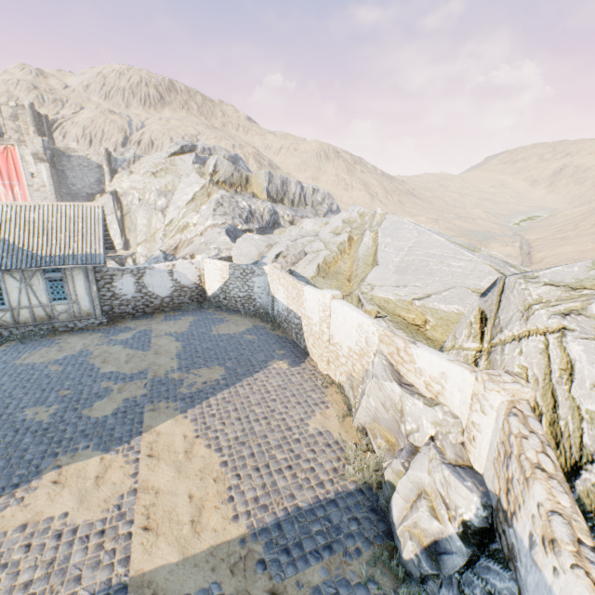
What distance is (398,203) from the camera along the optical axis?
74312 millimetres

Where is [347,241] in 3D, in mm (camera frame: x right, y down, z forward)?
(3414, -3861, 20422)

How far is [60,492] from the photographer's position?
22.1 ft

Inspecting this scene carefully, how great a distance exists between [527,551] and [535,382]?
10.5 feet

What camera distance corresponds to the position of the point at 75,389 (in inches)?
416

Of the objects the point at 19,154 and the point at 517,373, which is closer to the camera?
the point at 517,373

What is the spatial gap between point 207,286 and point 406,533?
56.9ft

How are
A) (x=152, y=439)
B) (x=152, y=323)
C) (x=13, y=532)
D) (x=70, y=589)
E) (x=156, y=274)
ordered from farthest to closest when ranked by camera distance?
(x=156, y=274), (x=152, y=323), (x=152, y=439), (x=13, y=532), (x=70, y=589)

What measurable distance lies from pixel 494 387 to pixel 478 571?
8.80 ft

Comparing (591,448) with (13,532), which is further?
(13,532)

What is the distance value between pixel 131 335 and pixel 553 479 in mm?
16312

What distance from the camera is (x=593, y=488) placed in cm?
410

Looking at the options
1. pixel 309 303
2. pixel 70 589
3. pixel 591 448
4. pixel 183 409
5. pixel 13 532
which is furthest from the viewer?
pixel 309 303

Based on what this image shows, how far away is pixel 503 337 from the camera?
6.92 m

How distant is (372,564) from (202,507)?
357 cm

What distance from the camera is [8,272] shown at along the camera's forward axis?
1429 centimetres

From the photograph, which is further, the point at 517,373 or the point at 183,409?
the point at 183,409

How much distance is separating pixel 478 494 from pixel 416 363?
283 centimetres

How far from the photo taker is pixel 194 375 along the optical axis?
11.5 metres

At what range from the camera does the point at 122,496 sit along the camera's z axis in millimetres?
6621

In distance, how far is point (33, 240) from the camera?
1483 centimetres

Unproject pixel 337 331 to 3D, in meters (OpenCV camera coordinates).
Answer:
(1.43, 1.20, 10.55)

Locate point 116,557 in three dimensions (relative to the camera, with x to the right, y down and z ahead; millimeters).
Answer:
(-3326, 4780, 5473)
